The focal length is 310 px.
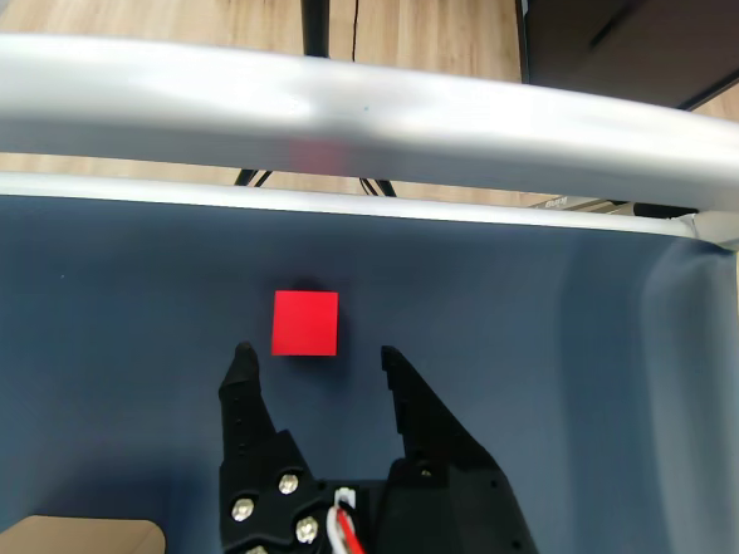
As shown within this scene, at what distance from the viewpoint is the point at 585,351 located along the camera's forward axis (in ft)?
0.67

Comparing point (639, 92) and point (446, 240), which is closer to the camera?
point (446, 240)

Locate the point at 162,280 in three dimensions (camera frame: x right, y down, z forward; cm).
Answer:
(-11.6, 0.2, 17.0)

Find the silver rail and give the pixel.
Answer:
(344, 112)

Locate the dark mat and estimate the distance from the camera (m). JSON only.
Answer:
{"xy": [118, 300], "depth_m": 0.166}

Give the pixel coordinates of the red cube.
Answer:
(306, 322)

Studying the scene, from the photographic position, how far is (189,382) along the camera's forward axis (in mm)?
165

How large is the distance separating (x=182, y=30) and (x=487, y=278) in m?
1.37

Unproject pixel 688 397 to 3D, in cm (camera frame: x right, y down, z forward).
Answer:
(21.4, 8.1, 21.1)

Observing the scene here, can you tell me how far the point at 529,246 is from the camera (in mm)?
207

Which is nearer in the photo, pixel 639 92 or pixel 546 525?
pixel 546 525

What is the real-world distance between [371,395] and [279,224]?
0.11m

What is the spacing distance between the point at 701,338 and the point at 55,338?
0.40 metres

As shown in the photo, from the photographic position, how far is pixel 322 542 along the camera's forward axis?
0.228 feet

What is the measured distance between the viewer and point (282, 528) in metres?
0.07

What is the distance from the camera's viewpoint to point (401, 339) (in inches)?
7.23

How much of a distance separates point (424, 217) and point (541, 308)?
0.10m

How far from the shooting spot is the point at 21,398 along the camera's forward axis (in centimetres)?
15.3

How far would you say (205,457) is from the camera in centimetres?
16.2

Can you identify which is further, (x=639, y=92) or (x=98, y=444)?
(x=639, y=92)
